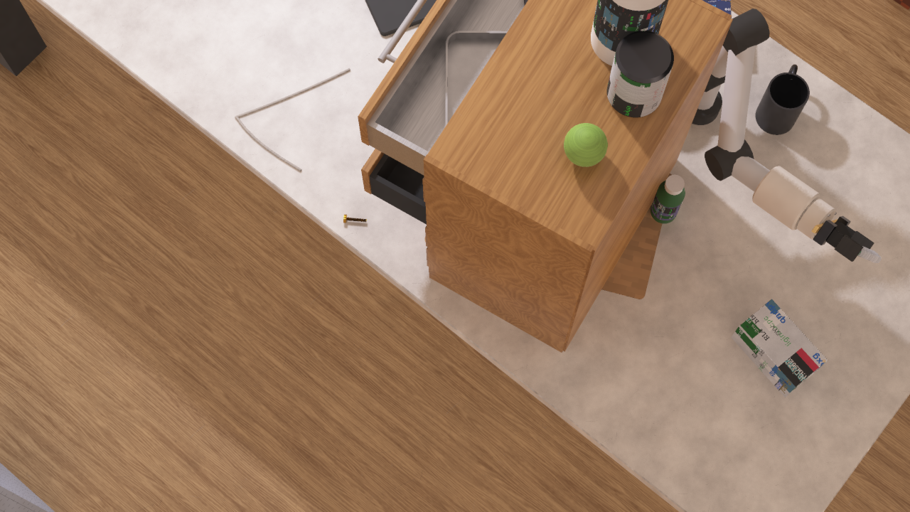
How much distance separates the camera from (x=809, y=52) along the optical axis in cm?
313.9

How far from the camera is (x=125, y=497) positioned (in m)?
2.800

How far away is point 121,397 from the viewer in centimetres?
286.9

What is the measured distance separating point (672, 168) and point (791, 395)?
42.8 cm

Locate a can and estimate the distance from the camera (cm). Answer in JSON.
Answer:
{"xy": [640, 73], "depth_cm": 171.5}

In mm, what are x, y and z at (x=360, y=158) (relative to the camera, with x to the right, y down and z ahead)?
(-161, -167, 2331)

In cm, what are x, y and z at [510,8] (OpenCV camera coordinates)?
(8.1, -35.7, 197.6)

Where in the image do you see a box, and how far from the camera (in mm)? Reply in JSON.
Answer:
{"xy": [778, 348], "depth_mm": 2147}

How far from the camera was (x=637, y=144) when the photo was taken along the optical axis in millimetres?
1804

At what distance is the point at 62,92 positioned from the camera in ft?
10.175

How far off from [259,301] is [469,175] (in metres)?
1.248

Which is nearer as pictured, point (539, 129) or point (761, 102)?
point (539, 129)

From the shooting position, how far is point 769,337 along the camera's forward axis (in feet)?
7.063

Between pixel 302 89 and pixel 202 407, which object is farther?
pixel 202 407

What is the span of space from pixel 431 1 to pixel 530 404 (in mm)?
906

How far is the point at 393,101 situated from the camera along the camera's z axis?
1872mm

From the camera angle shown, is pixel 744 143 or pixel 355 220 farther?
pixel 355 220

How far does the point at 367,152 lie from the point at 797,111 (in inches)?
28.48

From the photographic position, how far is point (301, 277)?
295.7cm
